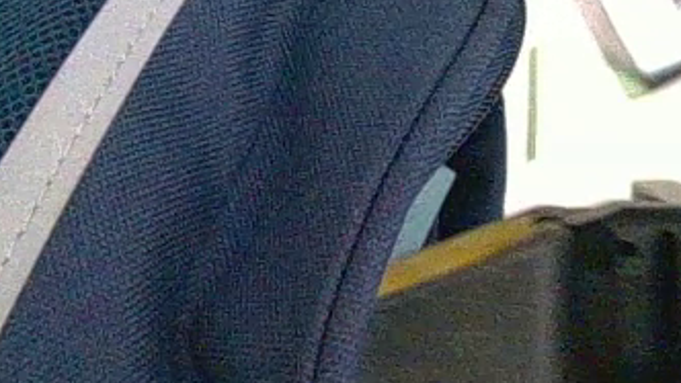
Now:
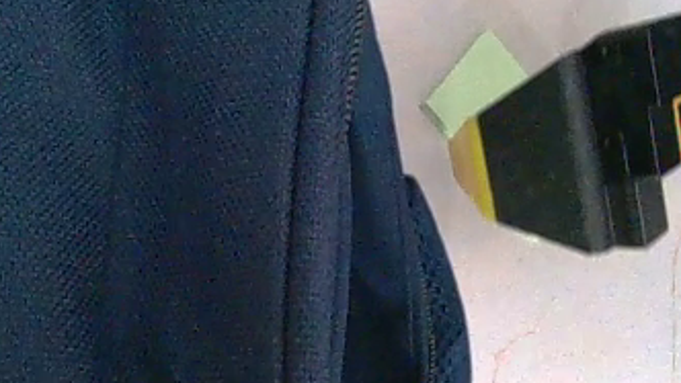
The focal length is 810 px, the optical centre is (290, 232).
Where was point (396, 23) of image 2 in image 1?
hidden
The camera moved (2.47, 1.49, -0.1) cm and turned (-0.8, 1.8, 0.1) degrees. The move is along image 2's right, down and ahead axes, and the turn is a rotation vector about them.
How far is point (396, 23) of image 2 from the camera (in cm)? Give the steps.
In image 1: hidden, so can't triangulate
Depth by eye: about 32.3 cm
